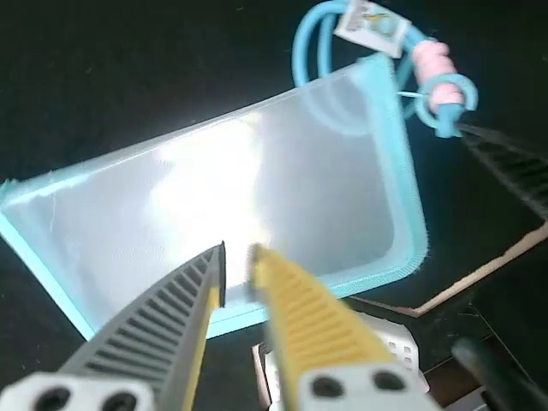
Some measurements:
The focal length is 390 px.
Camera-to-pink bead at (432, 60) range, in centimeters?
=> ~19.6cm
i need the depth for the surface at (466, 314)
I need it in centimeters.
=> ~27.1cm
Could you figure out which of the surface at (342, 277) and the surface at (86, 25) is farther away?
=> the surface at (342, 277)
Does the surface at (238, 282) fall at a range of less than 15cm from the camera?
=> no
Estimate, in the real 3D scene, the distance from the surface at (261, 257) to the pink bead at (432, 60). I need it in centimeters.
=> ~13.9cm
